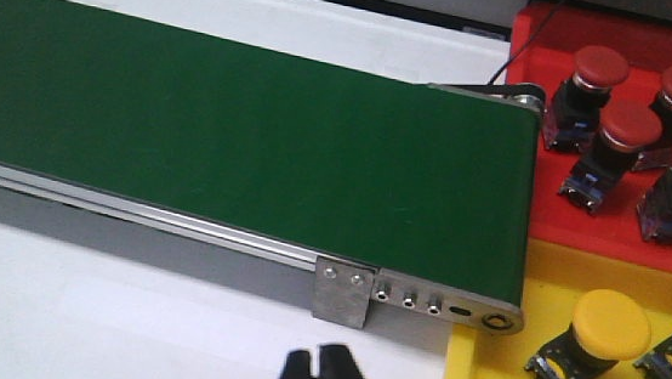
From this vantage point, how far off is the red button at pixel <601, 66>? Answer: around 41.1 centimeters
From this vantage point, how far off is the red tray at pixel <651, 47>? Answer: around 51.0 centimeters
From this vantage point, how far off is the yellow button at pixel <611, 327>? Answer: around 29.7 centimeters
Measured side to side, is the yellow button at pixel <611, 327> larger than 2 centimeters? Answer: yes
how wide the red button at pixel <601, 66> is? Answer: around 3.5 centimeters
